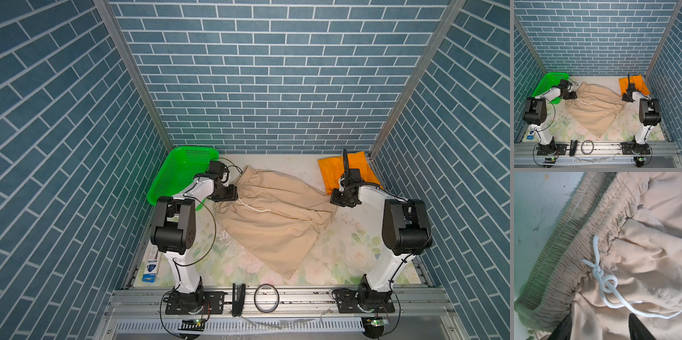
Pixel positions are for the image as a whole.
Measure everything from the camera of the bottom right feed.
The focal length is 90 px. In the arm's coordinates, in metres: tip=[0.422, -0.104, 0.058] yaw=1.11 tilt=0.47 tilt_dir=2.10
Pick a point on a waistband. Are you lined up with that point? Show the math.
Waistband: at (571, 259)
Spot straight below the gripper: (592, 301)
Gap right in the image ≈ -0.025 m
Gap up in the image ≈ 0.053 m
Image right, in the arm's axes = (cos(yaw), sin(yaw)) = (cos(1.11), sin(1.11)) = (0.445, 0.896)
Image up, in the arm's axes = (-sin(yaw), cos(yaw)) = (-0.896, 0.445)
Move = gap right × image right + gap up × image up = -0.025 × (0.445, 0.896) + 0.053 × (-0.896, 0.445) = (-0.059, 0.001) m
New position = tip + move = (0.422, -0.104) + (-0.059, 0.001) = (0.363, -0.103) m
Length of the move = √((-0.059)² + 0.001²) = 0.059 m
Lined up (within 0.02 m)? 0.059 ≥ 0.02, so no
